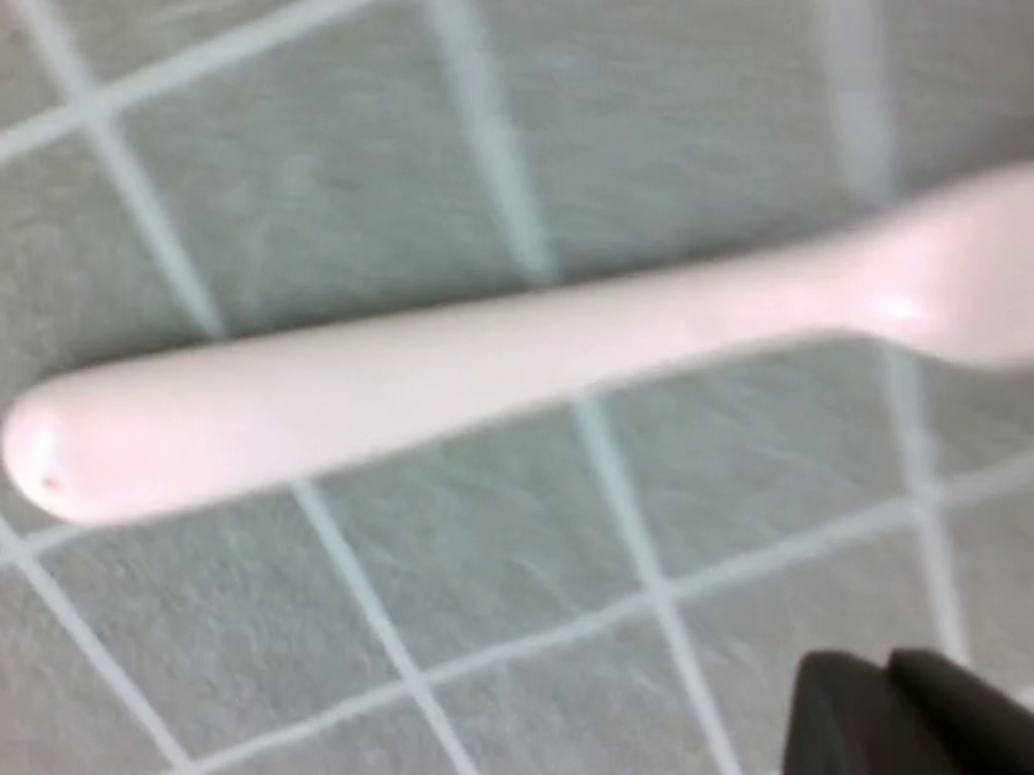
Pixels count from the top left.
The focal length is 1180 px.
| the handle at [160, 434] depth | 6.1 in |
